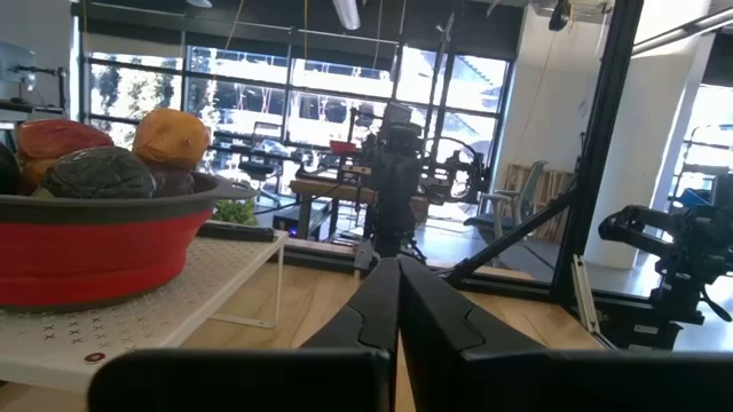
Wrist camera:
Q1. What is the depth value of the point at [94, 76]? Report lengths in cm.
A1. Approximately 463.4 cm

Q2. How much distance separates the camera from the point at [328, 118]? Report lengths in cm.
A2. Approximately 456.9 cm

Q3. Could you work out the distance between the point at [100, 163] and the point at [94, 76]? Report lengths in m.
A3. Approximately 5.777 m

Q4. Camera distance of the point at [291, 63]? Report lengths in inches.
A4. Approximately 177.3 in

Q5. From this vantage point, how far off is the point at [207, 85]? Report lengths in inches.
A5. Approximately 181.2 in

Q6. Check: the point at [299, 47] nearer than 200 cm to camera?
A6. No

